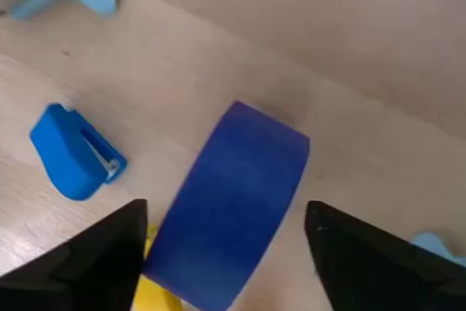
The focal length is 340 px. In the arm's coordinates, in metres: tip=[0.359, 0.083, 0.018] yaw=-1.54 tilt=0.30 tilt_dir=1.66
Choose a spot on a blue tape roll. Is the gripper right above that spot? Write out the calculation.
Blue tape roll: at (219, 225)
Where the gripper would land: (232, 217)
Offset right in the image ≈ 0.000 m
Offset up in the image ≈ 0.009 m (measured parallel to the ground, though from here the point appears below the landing spot)
Image right, in the arm's axes = (cos(yaw), sin(yaw)) = (cos(-1.54), sin(-1.54)) = (0.031, -1.000)
Image up, in the arm's axes = (-sin(yaw), cos(yaw)) = (1.000, 0.031)
Move = offset right × image right + offset up × image up = 0.000 × (0.031, -1.000) + 0.009 × (1.000, 0.031) = (0.009, 0.000) m
Goal = tip + move = (0.359, 0.083) + (0.009, 0.000) = (0.368, 0.083) m
Distance to move = √(0.009² + 0.000²) = 0.009 m
Lined up (within 0.02 m)? 0.009 < 0.02, so yes
